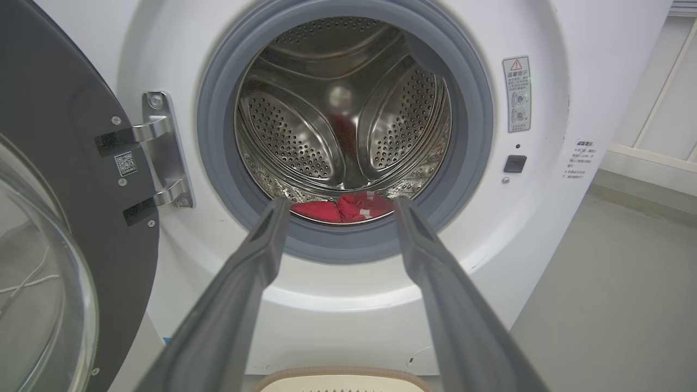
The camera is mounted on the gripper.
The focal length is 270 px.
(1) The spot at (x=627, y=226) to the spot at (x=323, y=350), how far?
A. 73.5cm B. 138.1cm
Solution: B. 138.1cm
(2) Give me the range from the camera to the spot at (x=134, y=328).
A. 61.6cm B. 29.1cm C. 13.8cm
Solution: B. 29.1cm
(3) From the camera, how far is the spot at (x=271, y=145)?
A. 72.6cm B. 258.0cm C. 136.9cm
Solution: A. 72.6cm
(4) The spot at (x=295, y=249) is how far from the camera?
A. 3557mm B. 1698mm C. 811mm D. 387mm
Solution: D. 387mm
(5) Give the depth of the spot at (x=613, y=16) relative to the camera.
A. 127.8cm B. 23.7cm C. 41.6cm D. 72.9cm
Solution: B. 23.7cm
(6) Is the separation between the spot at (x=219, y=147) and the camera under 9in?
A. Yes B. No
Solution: B. No
